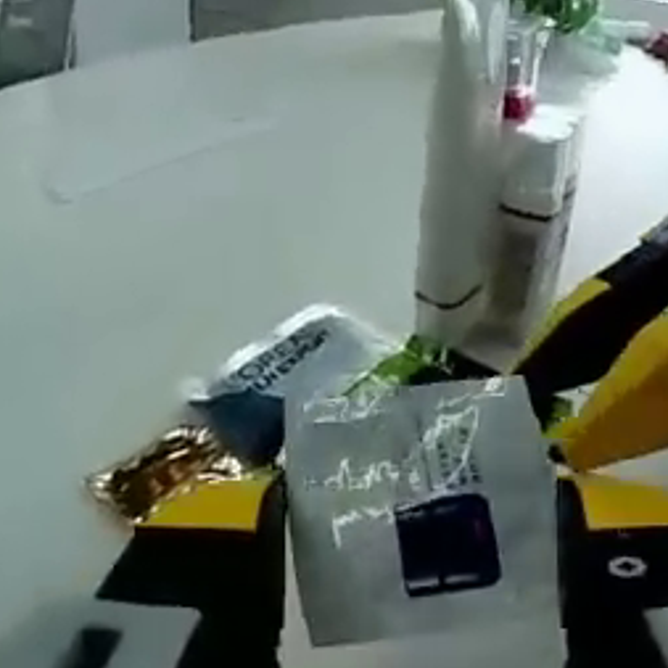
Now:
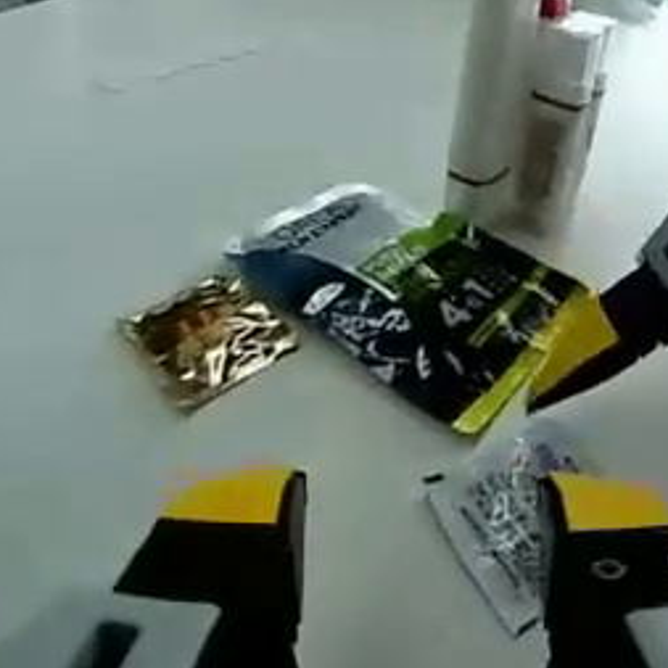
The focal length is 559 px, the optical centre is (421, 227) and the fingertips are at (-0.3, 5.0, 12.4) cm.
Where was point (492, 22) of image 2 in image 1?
[454, 128]
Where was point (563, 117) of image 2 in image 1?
[534, 228]
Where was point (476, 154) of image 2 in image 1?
[444, 274]
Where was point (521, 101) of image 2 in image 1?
[489, 213]
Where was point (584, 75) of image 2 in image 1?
[554, 181]
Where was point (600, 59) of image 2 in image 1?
[570, 159]
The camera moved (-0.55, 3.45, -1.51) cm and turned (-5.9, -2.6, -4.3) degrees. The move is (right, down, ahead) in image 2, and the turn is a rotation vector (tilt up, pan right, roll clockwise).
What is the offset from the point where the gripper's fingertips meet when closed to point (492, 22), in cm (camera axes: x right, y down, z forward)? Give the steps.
Same point in image 1: (454, 128)
Lens distortion: too large to triangulate
Depth ≈ 24.4 cm
Right of the camera ≈ 3.3 cm
Down from the camera ≈ -9.5 cm
From the fingertips = (right, down, depth) - fingertips = (3.3, -9.5, 24.4) - (-0.3, 5.0, 12.4) = (3.6, -14.5, 12.0) cm
If I closed now, would that point be between the fingertips? no
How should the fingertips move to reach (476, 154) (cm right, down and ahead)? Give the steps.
Same point in image 1: (444, 274)
Lens distortion: small
With the camera's turn undone = (444, 274) rotated by (5.9, 2.6, 4.3) degrees = (468, 219)
Disparity in y = 219 - 154 = 65 px
Pixels from centre = 219 - 227 = -8 px
Depth = (focal length · move down - pixels from centre · move ahead) / disparity = (559 · 3.45 - (-8) · (-1.51)) / 65 = (1928.55 - 12.08) / 65 = 1916.47 / 65 = 29.5 cm
Right of the camera = (x - centre x) · depth / focal length = (476 - 421) · 29.5 / 559 = 2.9 cm
Down from the camera = (y - centre y) · depth / focal length = (154 - 227) · 29.5 / 559 = -3.9 cm
From the fingertips = (right, down, depth) - fingertips = (2.9, -3.9, 29.5) - (-0.3, 5.0, 12.4) = (3.2, -8.9, 17.1) cm
If I closed now, would that point be between the fingertips? no
